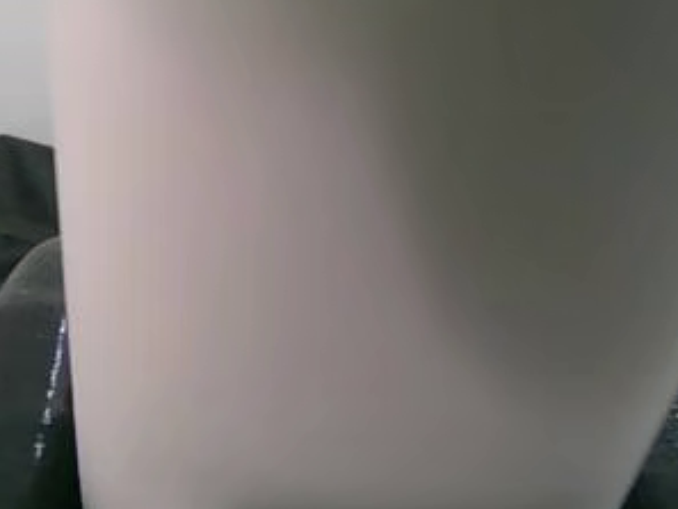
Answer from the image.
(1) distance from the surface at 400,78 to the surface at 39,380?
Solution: 3.2 cm
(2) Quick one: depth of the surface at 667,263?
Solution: 6.1 cm
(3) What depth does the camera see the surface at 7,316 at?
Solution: 6.9 cm
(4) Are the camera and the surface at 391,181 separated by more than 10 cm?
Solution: no
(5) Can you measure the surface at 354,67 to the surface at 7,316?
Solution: 3.5 cm
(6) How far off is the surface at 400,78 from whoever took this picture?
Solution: 5.3 cm
